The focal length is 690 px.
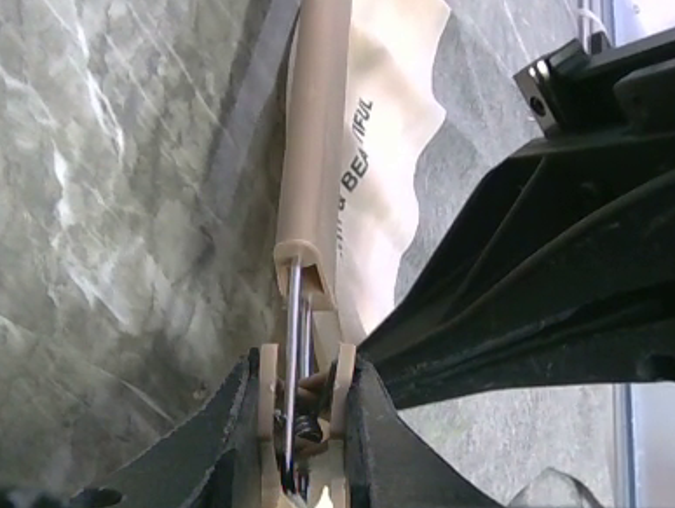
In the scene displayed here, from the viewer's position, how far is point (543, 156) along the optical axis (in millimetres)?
166

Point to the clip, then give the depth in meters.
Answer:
(293,362), 0.136 meters

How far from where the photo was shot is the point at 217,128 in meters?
0.210

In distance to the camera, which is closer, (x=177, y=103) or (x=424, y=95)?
(x=177, y=103)

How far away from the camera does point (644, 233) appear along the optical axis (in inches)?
4.80

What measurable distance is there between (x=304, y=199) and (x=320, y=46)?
0.050 m

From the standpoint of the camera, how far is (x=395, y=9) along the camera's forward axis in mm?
313

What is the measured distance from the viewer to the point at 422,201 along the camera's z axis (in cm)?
29.3

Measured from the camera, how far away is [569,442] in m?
0.354

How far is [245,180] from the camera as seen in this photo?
0.214 metres

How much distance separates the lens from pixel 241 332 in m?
0.197

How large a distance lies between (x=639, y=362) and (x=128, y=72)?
0.483ft

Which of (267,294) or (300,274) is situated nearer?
(300,274)

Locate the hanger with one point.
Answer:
[321,98]

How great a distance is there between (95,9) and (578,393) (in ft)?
1.023

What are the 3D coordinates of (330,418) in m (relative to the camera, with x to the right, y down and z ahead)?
(-0.001, 0.033, 0.136)

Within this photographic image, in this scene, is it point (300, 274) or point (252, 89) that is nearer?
point (300, 274)

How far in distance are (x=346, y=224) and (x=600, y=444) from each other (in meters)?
0.238

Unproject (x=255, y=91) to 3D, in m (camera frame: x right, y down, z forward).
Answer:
(-0.027, -0.053, 0.229)
